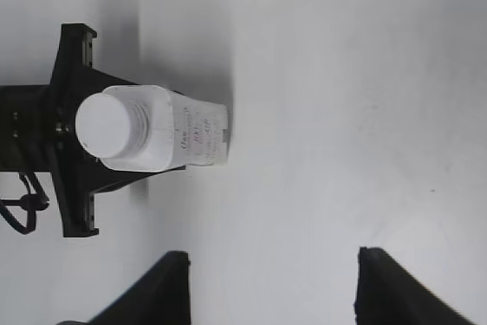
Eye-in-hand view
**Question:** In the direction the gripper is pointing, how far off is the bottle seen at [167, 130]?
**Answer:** Approximately 184 millimeters.

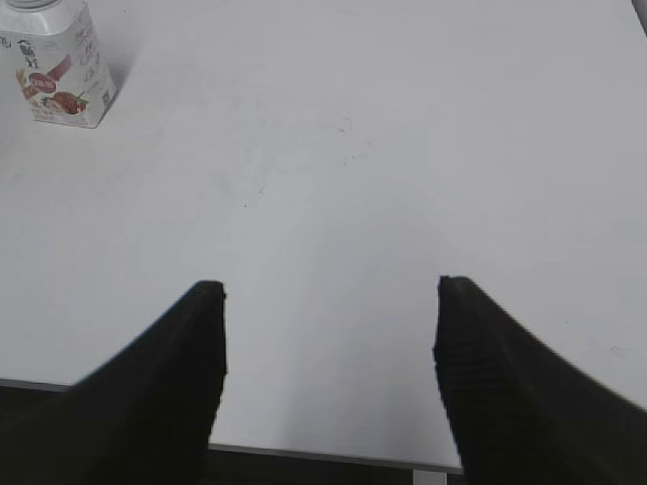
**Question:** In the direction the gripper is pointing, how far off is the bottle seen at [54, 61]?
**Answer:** Approximately 315 millimeters.

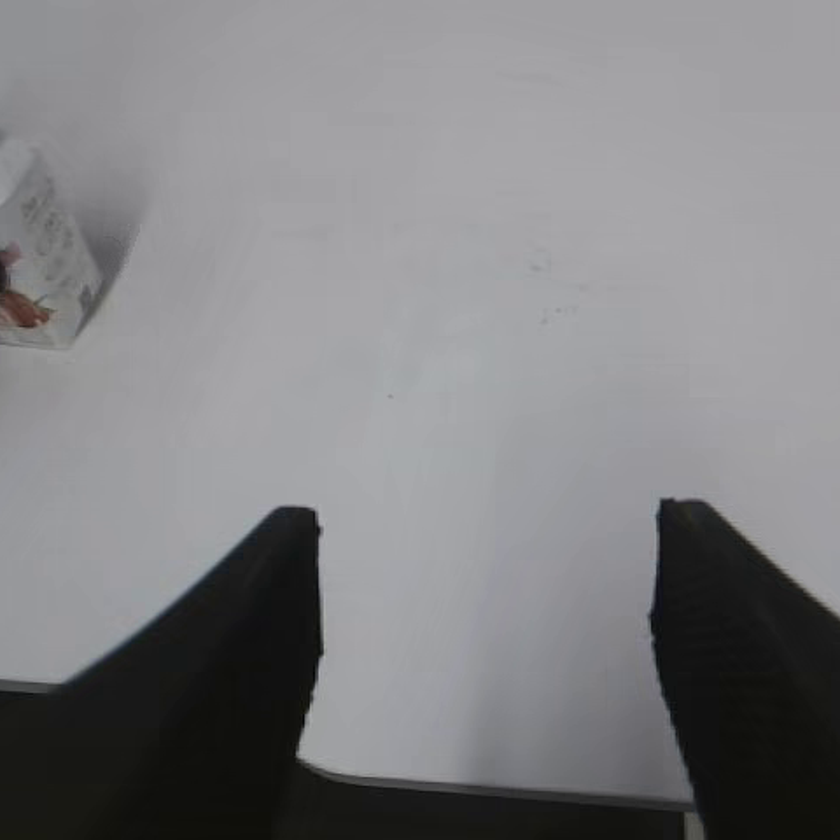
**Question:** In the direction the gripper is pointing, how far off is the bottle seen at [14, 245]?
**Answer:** Approximately 292 millimeters.

